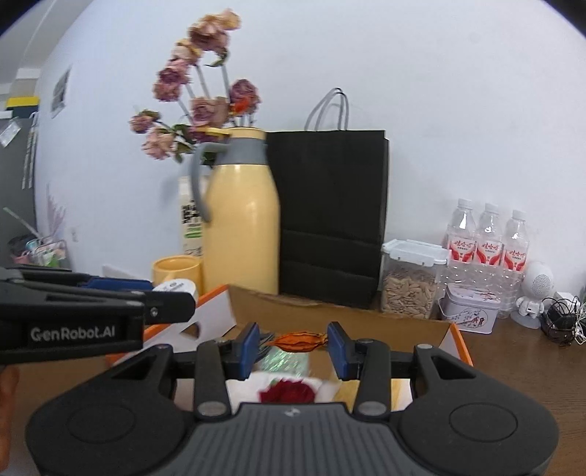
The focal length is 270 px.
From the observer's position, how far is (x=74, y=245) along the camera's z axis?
48.73 inches

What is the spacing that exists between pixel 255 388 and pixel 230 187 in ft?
0.98

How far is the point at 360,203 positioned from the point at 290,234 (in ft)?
0.51

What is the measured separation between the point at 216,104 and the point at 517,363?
27.30 inches

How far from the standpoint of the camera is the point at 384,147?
0.41 meters

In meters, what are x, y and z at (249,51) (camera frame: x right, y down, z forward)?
(-0.120, -0.578, 0.565)

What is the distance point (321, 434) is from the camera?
0.05 meters

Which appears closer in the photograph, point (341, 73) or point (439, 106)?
point (439, 106)

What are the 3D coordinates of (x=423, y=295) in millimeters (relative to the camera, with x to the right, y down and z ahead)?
(223, 54, 430)

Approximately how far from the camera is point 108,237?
3.370 ft

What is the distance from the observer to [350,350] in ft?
0.33

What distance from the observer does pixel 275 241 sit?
1.534ft

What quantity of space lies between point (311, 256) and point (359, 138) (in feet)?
0.79

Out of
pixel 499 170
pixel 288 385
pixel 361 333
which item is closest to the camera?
pixel 288 385

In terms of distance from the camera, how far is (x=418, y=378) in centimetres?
7.5

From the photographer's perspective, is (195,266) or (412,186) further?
(412,186)

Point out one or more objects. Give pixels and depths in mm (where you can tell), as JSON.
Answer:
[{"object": "red flower", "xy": [289, 392], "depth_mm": 216}, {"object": "open orange cardboard box", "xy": [454, 339], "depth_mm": 275}, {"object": "small orange twisted-wrapper sweet", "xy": [298, 339]}]

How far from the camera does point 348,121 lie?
53.3cm
